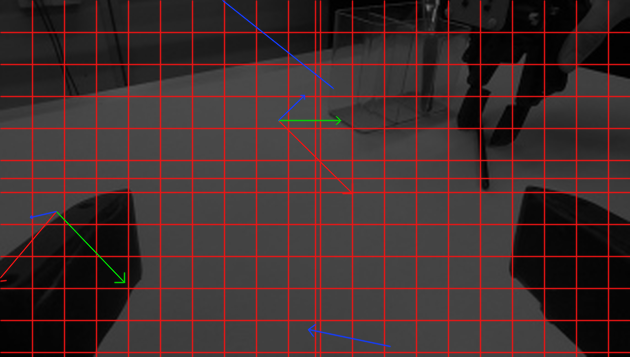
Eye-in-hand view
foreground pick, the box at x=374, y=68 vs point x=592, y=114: The box at x=374, y=68.
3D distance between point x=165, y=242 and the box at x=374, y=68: 223 millimetres.
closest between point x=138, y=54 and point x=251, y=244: Point x=251, y=244.
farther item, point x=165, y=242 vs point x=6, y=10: Point x=6, y=10.
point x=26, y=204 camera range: 261 millimetres.
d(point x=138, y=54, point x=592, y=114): 1410 millimetres.
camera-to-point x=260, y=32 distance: 1677 millimetres.
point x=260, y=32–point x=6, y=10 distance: 899 millimetres.
